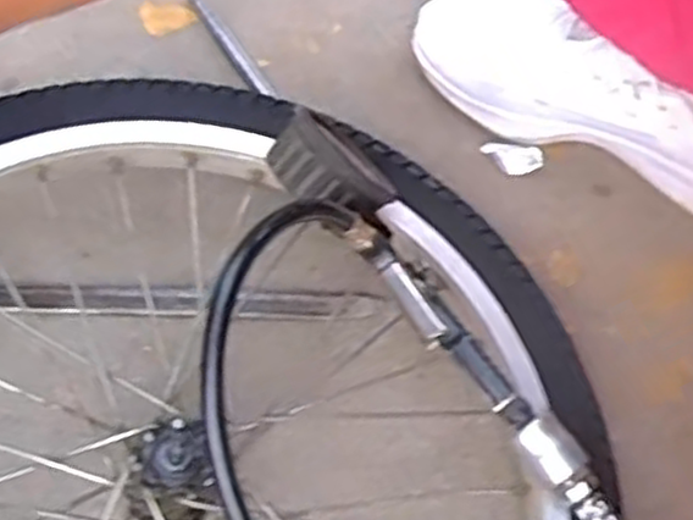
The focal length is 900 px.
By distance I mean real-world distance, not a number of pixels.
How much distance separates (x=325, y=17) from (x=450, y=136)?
0.127 metres

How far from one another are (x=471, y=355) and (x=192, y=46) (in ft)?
1.046

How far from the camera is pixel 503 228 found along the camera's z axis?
590 mm

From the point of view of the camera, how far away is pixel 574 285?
22.82 inches

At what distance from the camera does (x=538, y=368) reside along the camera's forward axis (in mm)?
511

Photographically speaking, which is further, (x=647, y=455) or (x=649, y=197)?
(x=649, y=197)

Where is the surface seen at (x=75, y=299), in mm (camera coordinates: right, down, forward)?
(-167, 24, 552)

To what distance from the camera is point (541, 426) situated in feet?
1.530

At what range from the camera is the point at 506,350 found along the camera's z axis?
51.8 cm

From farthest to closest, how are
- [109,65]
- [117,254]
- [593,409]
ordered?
[109,65] → [117,254] → [593,409]

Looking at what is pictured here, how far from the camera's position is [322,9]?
65.1cm

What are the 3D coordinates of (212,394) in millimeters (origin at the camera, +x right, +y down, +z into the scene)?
(-59, 60, 398)

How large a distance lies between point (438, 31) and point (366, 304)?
0.190 meters

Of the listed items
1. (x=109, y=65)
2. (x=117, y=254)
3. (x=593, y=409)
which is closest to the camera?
(x=593, y=409)

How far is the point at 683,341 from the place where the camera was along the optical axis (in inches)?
22.26

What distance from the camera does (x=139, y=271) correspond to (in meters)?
0.562

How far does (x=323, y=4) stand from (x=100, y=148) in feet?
0.708

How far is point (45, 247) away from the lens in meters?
0.558

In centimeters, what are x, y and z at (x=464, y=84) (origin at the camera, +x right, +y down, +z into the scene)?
(7.7, -11.4, 59.3)

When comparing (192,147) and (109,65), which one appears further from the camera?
(109,65)

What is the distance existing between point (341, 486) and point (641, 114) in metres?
0.283

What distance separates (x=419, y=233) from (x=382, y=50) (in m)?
0.170

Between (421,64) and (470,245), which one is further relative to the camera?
(421,64)
